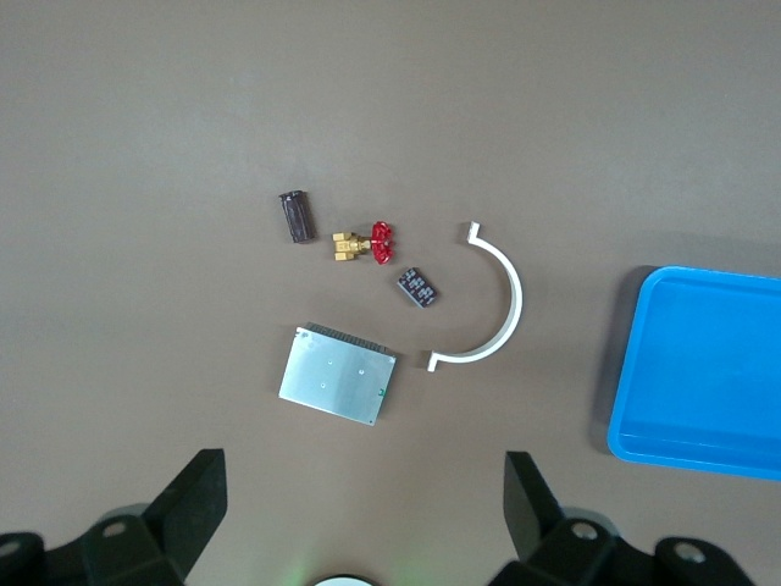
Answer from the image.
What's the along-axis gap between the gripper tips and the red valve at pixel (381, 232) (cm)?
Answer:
42 centimetres.
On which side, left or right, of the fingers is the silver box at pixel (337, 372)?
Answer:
Left.
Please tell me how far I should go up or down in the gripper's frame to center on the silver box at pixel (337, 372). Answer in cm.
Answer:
7 centimetres down.
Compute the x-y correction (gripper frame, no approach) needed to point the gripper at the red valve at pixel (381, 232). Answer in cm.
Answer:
1 centimetre left / 11 centimetres up.
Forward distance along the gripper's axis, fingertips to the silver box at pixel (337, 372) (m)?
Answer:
0.43 metres.
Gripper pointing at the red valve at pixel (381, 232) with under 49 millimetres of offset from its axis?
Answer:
No.
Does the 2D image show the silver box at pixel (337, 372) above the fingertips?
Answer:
Yes.
